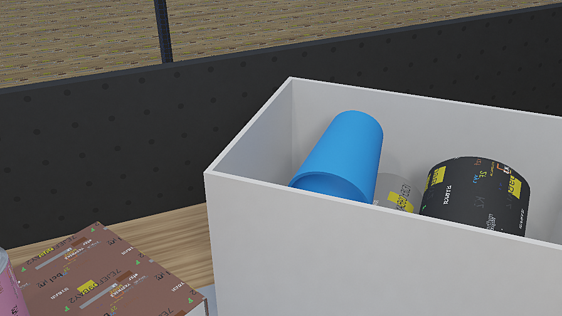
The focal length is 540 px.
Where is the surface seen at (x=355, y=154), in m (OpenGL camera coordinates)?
(0.063, 0.003, -0.461)

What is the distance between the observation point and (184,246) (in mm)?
617

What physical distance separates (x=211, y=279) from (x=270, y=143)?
0.157 metres

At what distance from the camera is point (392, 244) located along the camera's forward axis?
405 mm

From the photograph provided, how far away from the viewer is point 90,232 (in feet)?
1.965

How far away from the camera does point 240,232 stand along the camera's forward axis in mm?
456

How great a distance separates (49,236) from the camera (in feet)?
2.791

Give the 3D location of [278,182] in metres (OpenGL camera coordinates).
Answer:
(-0.002, -0.028, -0.612)

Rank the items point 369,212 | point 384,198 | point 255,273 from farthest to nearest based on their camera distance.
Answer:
1. point 384,198
2. point 255,273
3. point 369,212

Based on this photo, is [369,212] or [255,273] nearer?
[369,212]

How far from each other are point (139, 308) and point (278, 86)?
46.2 centimetres

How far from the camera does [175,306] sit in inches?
19.97

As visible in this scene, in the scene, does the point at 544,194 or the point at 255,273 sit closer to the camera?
the point at 255,273

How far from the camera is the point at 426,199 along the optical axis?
470 mm

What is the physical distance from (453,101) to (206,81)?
403mm

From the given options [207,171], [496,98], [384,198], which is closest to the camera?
[207,171]

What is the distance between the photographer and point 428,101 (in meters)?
0.545

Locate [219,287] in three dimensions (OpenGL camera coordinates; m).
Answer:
(-0.057, -0.120, -0.503)

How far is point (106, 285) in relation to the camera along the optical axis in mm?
531

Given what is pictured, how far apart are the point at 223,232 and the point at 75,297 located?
0.560 feet

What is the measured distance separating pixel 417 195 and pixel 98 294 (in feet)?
1.089

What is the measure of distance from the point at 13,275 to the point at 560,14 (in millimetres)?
1017
